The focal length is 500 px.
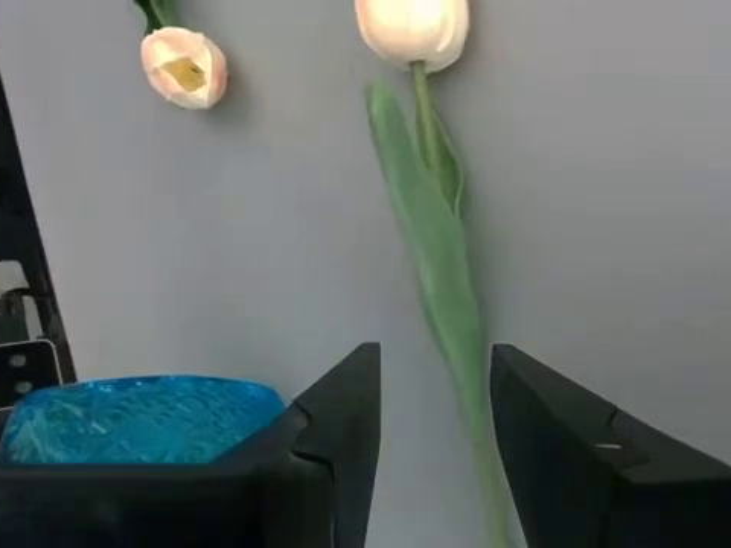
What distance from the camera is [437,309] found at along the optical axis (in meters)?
0.152

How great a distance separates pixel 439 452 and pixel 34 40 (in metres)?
0.399

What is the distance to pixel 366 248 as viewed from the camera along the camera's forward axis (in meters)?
0.183

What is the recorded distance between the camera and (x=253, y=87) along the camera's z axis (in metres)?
0.218

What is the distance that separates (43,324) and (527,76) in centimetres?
36.6

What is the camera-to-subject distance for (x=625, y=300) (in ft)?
0.415

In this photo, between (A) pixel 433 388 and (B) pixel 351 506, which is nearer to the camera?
(B) pixel 351 506

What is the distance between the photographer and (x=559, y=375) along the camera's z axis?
0.085m

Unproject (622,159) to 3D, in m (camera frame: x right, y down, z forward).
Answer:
(0.067, -0.030, 0.125)

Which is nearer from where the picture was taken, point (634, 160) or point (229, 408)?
point (634, 160)

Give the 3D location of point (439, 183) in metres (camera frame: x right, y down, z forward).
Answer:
(0.023, -0.028, 0.154)

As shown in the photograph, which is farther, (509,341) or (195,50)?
(195,50)

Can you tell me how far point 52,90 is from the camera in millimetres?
351

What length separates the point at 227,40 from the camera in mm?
228

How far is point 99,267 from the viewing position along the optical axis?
31.9 cm

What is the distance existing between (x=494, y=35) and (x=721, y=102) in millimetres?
65

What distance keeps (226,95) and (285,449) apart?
0.207m

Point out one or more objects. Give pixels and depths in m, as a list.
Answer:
- white tulip (414, 32): 0.141 m
